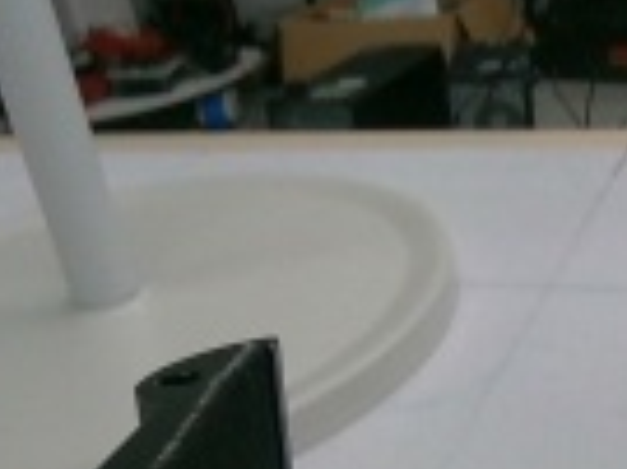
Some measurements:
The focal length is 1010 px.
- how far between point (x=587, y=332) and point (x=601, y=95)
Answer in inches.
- roughly 106.4 in
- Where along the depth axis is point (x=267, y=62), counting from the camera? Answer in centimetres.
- roughly 340.0 cm
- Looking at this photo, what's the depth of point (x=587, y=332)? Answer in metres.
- roughly 0.274 m
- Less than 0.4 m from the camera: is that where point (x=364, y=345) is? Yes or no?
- yes
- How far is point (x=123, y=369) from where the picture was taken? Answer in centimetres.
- roughly 28.0 cm
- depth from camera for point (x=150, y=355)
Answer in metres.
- roughly 0.285 m
